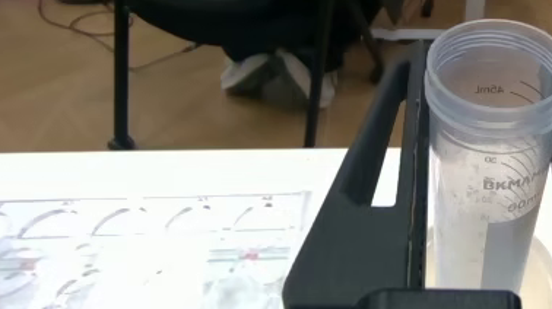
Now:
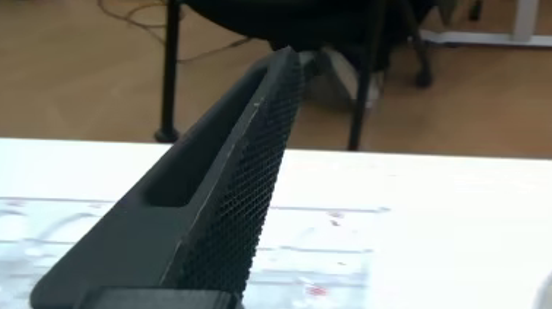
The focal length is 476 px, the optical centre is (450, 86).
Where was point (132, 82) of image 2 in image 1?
[81, 92]
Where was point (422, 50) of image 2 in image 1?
[375, 48]
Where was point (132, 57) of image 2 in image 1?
[79, 67]
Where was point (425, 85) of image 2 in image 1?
[380, 82]
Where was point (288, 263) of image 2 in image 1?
[233, 241]
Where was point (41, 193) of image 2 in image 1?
[10, 200]
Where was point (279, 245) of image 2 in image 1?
[222, 227]
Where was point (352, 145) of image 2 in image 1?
[308, 141]
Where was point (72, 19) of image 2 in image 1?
[11, 30]
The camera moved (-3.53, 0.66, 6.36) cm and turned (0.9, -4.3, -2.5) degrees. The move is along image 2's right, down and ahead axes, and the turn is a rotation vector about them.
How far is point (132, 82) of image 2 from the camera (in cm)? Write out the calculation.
Same point in image 1: (81, 92)
Lens distortion: small
Corrected for the turn = (81, 92) rotated by (-0.9, 4.3, 2.5) degrees = (135, 84)
Shift in x = 135 − 132 = 3 px, too small to triangulate
Estimated depth ≈ 147.1 cm
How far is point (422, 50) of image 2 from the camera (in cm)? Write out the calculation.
Same point in image 1: (375, 48)
Lens distortion: small
Corrected for the turn = (375, 48) rotated by (-0.9, 4.3, 2.5) degrees = (413, 53)
Shift in x = 413 − 422 = -9 px, too small to triangulate
Estimated depth ≈ 140.5 cm
